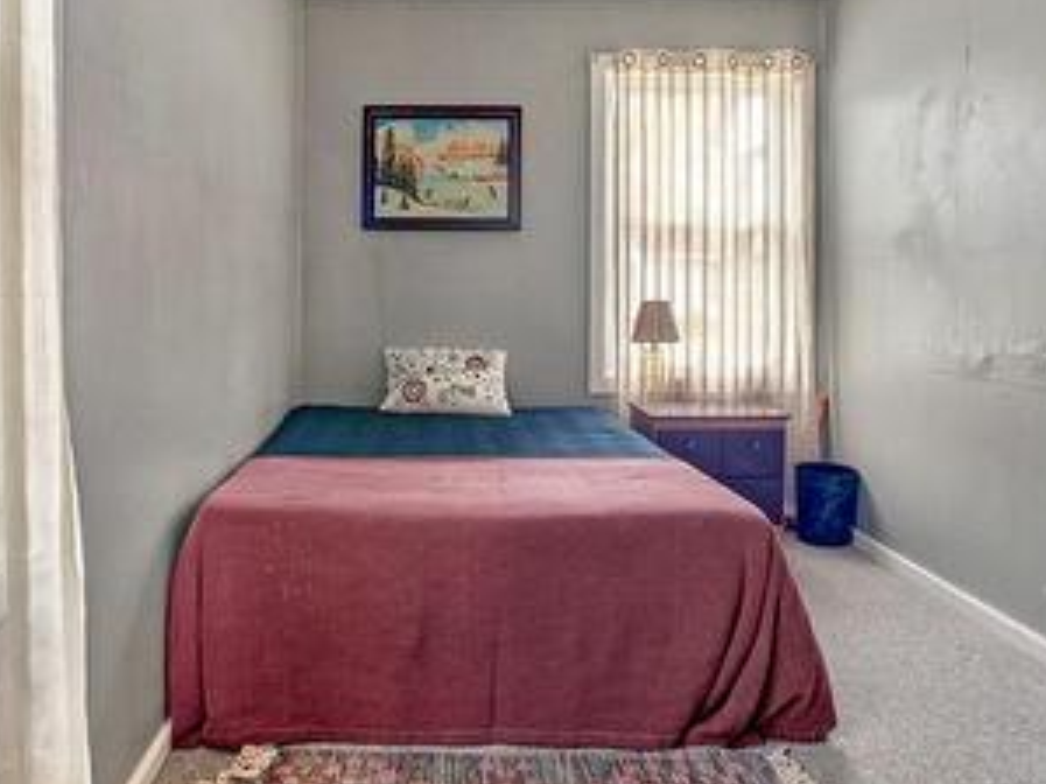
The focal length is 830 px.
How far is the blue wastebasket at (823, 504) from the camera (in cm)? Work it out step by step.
Edge pixels: (828, 461), (828, 547)
Physical span ≈ 37.6 cm
Apparent span = 547 - 461 = 86 px
Distance from the camera = focal length · physical span / apparent span = 830 · 37.6 / 86 = 362.9 cm
